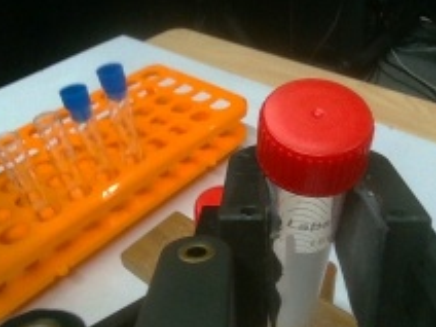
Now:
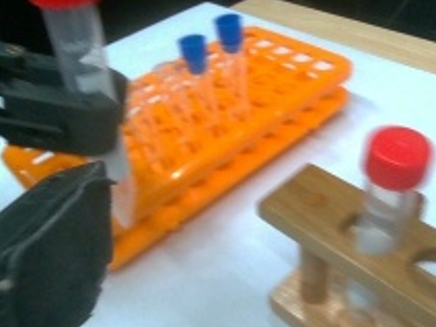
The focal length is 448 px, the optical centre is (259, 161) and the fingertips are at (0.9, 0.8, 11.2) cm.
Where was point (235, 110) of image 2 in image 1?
[128, 152]
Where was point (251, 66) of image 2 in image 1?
[149, 107]
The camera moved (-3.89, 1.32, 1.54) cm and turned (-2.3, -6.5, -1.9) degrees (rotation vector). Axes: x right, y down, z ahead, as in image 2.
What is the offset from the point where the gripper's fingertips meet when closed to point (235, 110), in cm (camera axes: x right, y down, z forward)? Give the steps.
Same point in image 1: (128, 152)
Lens distortion: small
Corrected for the turn = (128, 152) rotated by (2.3, 6.5, 1.9) degrees = (182, 131)
Shift in x = 182 - 235 = -53 px
Pixels from centre = 182 - 259 = -77 px
Depth = (focal length * move right - pixels from centre * move ahead) / shift = (448 * (-3.89) - (-77) * 1.54) / (-53) = (-1742.72 - (-118.58)) / (-53) = -1624.14 / (-53) = 30.6 cm
Right of the camera = (x - centre x) * depth / focal length = (235 - 259) * 30.6 / 448 = -1.6 cm
Down from the camera = (y - centre y) * depth / focal length = (110 - 161) * 30.6 / 448 = -3.5 cm
Offset = (right, down, depth) - fingertips = (-1.6, -3.5, 30.6) - (0.9, 0.8, 11.2) = (-2.5, -4.3, 19.4) cm
Between the fingers? no
